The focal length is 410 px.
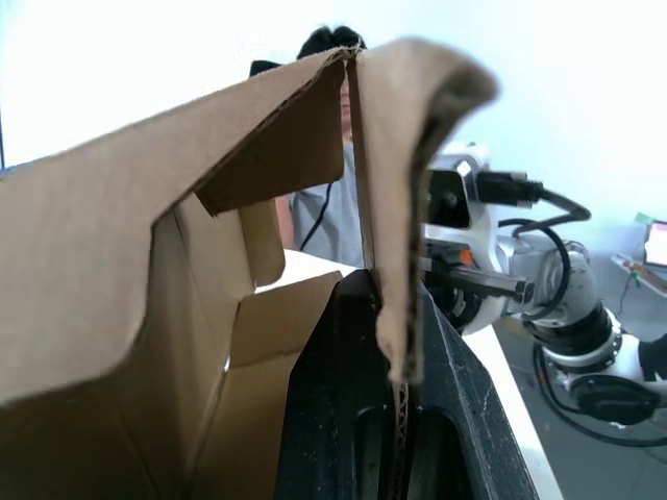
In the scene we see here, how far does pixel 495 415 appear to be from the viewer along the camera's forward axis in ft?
0.204

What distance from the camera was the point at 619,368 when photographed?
13.00 inches

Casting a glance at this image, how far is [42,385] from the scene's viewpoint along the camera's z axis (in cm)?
6.7

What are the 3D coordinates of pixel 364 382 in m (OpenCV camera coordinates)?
(0.005, 0.020, 0.062)

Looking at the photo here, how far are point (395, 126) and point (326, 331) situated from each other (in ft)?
0.123

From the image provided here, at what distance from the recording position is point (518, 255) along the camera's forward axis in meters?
0.283

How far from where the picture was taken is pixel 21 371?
0.224 ft

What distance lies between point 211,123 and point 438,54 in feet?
0.129

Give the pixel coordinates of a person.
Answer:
(322, 208)

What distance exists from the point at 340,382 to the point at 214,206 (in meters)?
0.078

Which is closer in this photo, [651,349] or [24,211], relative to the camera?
[24,211]

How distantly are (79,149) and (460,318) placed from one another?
0.700 ft

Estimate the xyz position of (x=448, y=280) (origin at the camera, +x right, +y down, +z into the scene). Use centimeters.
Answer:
(6.2, 1.6, 21.6)

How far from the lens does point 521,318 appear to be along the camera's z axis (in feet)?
0.982

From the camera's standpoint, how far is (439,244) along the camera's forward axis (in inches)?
8.76

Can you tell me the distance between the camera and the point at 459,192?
0.207m

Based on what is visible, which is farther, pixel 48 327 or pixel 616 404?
pixel 616 404

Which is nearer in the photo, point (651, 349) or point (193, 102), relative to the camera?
point (193, 102)
